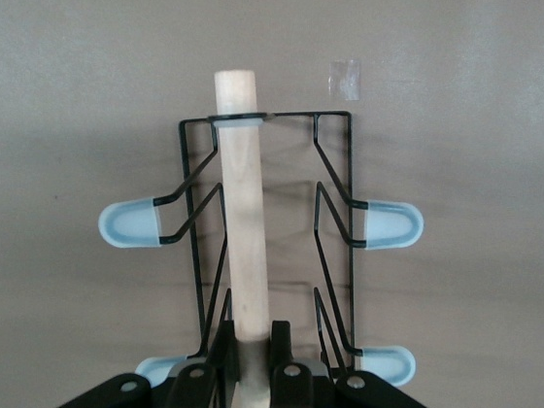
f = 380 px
Weighing the spot at pixel (477,57) against the spot at pixel (223,313) for camera distance, the nearer is the spot at pixel (477,57).
A straight line from the spot at pixel (458,373) to the spot at pixel (223,313) would be 0.218 meters long.
A string stretched from the spot at pixel (73,125) to the spot at pixel (50,152) would measure 0.030 meters.
The image puts the spot at pixel (529,287) at a depth of 0.315 meters.
The straight-line distance between the spot at pixel (494,19) and the spot at pixel (529,287) is 0.218 meters.
The spot at pixel (50,152) lies at roughly 0.306 meters from the camera.
Between the spot at pixel (494,19) and the spot at pixel (458,373), the object deeper in the scene is the spot at pixel (458,373).
In this image, the depth of the spot at pixel (73,125) is roughly 0.301 meters.
